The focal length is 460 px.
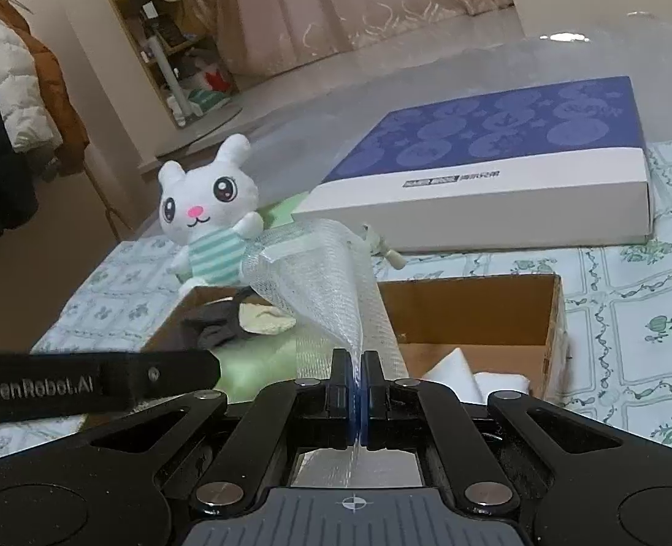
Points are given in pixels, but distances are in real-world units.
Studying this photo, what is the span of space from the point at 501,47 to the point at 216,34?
1.56 meters

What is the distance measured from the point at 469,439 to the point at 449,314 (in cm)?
23.5

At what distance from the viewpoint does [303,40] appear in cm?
191.0

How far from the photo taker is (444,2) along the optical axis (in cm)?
161.6

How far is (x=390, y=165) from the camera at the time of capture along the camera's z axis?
482 mm

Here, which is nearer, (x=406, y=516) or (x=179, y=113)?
(x=406, y=516)

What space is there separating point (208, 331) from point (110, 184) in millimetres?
1530

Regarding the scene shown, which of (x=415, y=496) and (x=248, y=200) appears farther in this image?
(x=248, y=200)

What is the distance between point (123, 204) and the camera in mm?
1646

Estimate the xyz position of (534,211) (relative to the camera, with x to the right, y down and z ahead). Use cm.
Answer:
(16.1, -4.9, 34.5)

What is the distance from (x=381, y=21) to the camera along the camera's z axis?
68.54 inches

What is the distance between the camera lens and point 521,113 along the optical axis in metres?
0.46

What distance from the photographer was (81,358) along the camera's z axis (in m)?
0.11

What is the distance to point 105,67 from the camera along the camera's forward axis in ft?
4.97

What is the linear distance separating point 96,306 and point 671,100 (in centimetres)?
89.5

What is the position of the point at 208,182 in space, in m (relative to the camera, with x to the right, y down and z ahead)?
(-0.141, -0.099, 0.488)

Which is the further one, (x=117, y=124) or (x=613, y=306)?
(x=117, y=124)

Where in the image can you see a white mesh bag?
[324,282]
